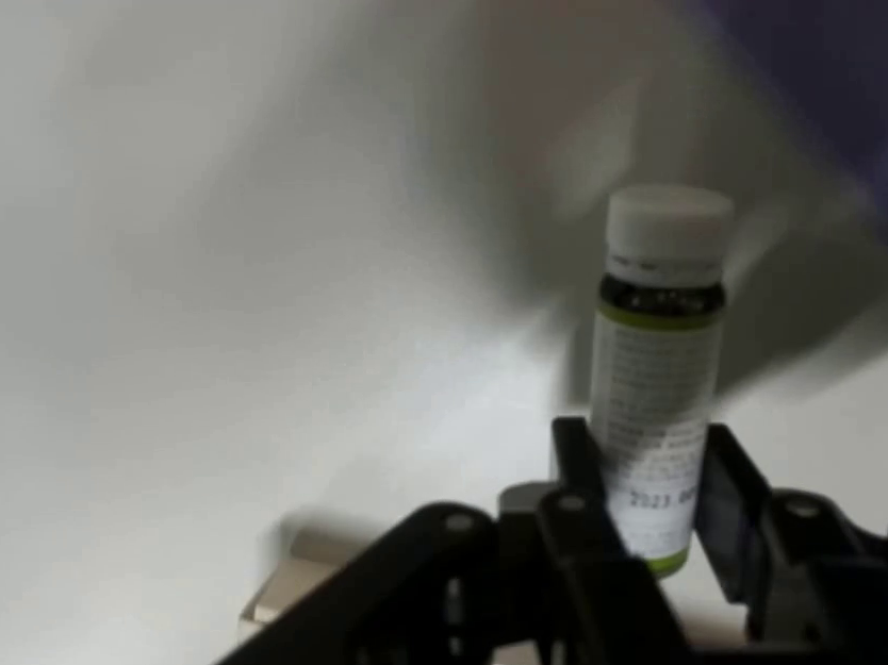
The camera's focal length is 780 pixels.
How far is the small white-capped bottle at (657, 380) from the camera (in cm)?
15.0
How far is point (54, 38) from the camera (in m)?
0.163
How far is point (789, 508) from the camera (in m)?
0.127
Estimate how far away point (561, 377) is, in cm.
19.0
